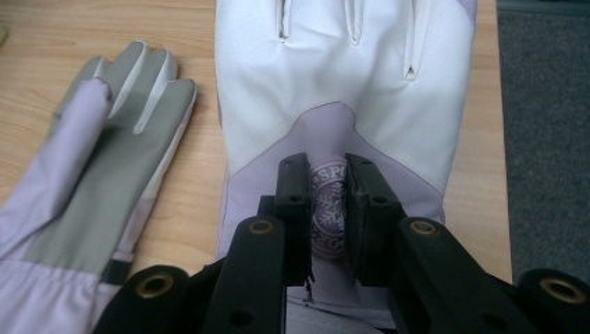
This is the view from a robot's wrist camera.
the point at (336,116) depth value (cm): 9
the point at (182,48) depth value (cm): 28
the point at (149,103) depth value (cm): 23
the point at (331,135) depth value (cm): 9
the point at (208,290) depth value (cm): 6
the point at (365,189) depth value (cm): 8
